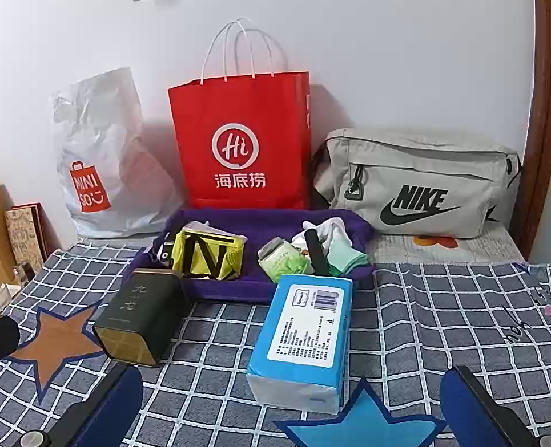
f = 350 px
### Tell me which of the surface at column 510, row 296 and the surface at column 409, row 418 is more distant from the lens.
the surface at column 510, row 296

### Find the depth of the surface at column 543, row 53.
about 19.3 inches

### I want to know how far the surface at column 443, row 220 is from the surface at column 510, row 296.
about 7.2 inches

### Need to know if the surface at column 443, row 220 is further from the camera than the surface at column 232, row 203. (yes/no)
no

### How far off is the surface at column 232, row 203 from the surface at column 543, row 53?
about 27.7 inches

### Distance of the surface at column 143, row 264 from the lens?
about 20.7 inches

